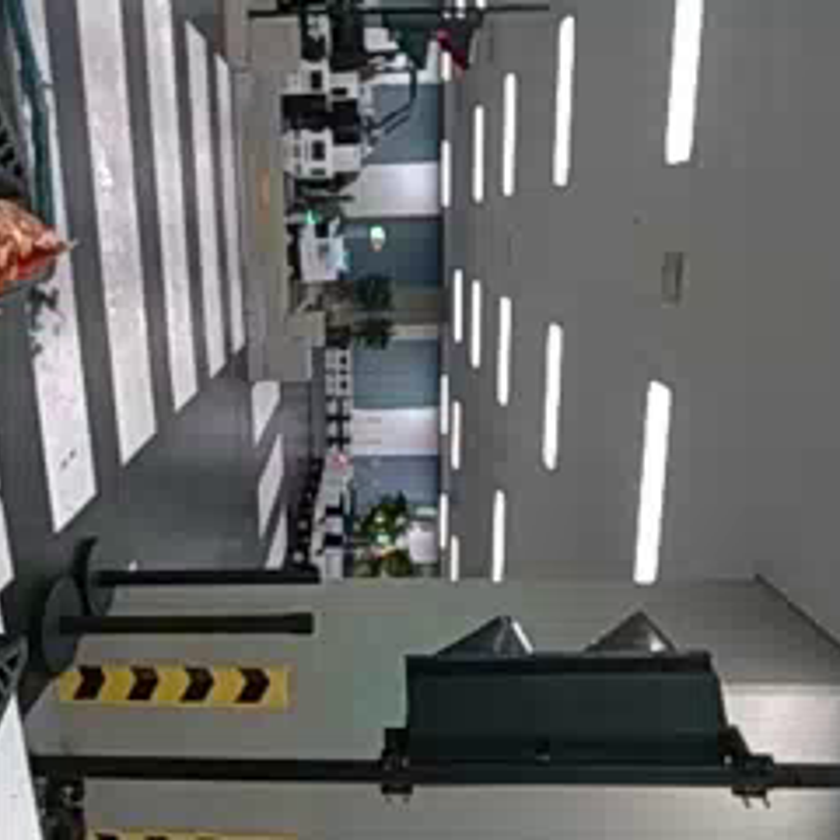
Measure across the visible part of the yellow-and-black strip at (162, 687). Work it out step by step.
Real size: about 77.6 cm
Edges: (61, 687), (288, 687)
Size in the image = 288 - 61 = 227 px
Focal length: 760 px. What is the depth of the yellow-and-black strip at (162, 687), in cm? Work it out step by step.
Depth = focal length * real size / size in the image = 760 * 77.6 / 227 = 259.8 cm
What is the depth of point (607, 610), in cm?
292.0
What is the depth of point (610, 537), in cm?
503.1
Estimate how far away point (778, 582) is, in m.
2.98
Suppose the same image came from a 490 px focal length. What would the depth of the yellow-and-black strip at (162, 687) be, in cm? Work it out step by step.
Depth = focal length * real size / size in the image = 490 * 77.6 / 227 = 167.5 cm
